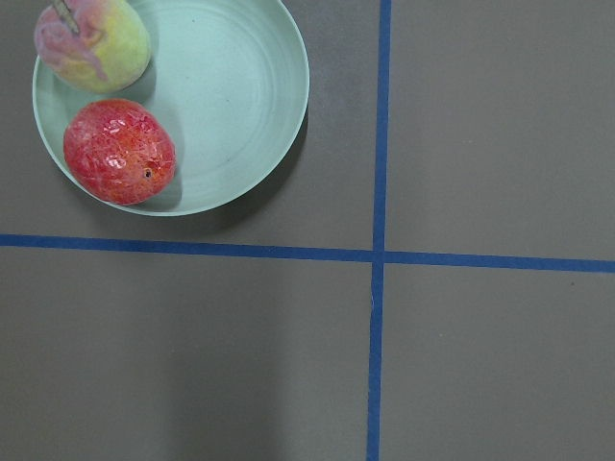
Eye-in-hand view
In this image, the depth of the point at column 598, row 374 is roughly 0.371 m.
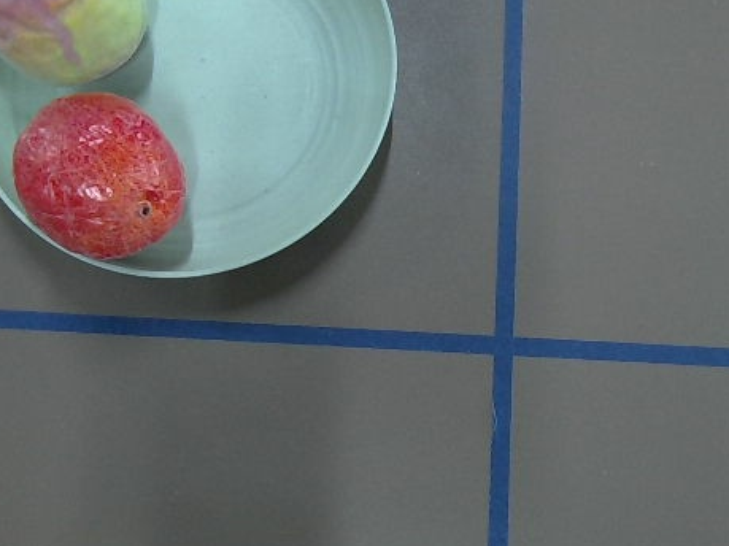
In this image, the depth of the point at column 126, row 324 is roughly 0.394 m.
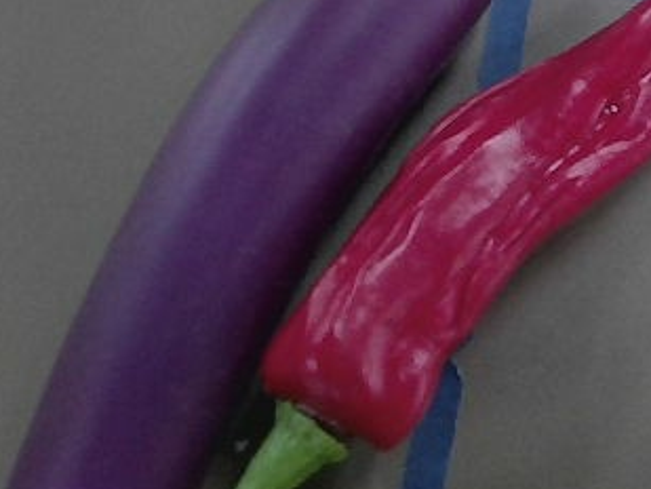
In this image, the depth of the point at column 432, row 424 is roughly 0.229 m.
